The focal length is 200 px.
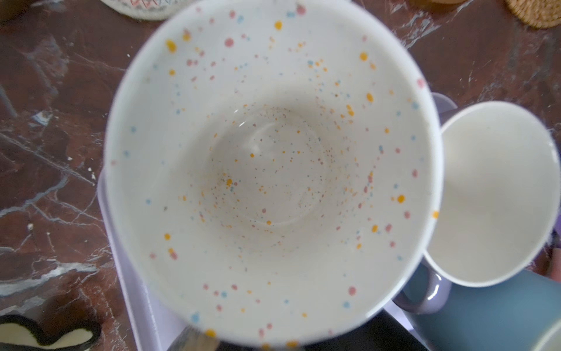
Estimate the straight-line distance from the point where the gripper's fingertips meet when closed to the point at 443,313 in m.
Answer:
0.106

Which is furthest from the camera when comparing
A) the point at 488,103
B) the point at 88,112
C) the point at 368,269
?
the point at 88,112

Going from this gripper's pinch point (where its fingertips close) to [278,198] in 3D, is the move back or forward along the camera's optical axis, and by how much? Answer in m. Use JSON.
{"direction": "forward", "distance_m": 0.043}

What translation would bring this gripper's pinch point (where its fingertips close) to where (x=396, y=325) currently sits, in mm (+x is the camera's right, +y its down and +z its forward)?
(77, 42, 35)

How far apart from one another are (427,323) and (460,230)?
0.061 metres

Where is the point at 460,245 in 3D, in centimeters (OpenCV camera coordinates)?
(11.6, 4.2, 12.6)

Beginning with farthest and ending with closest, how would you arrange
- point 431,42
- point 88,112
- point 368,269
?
point 431,42
point 88,112
point 368,269

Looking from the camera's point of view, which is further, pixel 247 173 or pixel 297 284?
pixel 247 173

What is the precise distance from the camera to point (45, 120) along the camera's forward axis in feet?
0.492

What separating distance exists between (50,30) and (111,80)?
0.050 m

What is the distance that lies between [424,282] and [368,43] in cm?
13.0

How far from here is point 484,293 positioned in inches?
4.29

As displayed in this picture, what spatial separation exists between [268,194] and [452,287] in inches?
4.96

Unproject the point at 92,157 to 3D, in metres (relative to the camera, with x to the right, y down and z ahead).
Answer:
(-0.149, -0.013, 0.156)

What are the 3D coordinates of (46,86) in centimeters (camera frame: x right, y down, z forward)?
(-17.6, -6.2, 14.8)

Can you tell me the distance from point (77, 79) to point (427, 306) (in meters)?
0.282

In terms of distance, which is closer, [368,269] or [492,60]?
[368,269]

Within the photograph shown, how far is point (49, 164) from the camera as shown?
0.500 ft

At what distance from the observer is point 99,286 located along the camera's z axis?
16.3cm

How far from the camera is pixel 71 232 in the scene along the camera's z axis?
0.518 ft

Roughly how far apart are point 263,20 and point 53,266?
23.3cm

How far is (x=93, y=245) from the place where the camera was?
0.526 feet

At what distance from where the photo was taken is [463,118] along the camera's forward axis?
101mm

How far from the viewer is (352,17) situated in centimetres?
5.0

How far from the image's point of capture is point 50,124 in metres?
0.151

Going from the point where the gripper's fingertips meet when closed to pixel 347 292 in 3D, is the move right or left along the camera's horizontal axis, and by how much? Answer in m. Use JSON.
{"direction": "right", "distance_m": 0.022}

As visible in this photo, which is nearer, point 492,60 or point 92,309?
point 92,309
